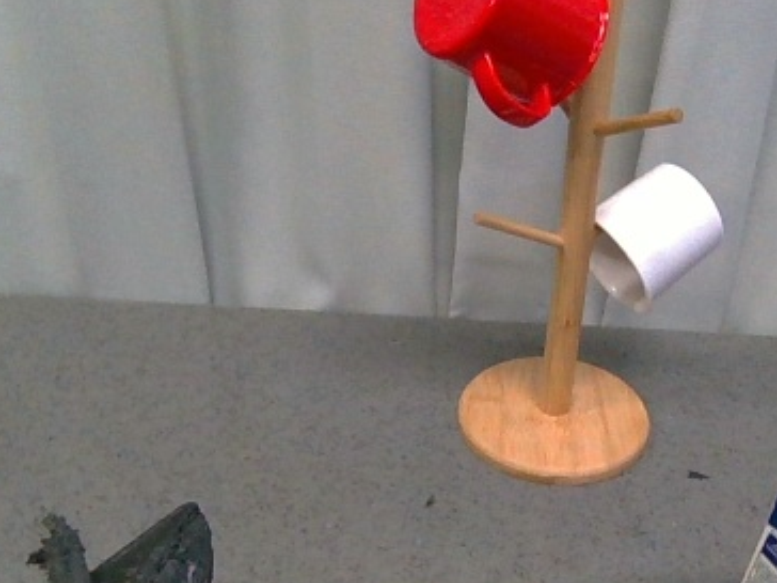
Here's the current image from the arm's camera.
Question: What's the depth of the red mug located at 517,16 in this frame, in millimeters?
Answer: Approximately 379 mm.

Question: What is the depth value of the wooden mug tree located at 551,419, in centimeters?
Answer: Approximately 56.8 cm.

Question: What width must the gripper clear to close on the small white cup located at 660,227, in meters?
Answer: Approximately 0.061 m.

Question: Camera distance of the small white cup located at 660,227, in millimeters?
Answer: Approximately 496 mm.

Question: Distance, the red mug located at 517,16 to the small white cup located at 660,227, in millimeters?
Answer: Approximately 164 mm.

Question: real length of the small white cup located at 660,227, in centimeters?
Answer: Approximately 8.7 cm.

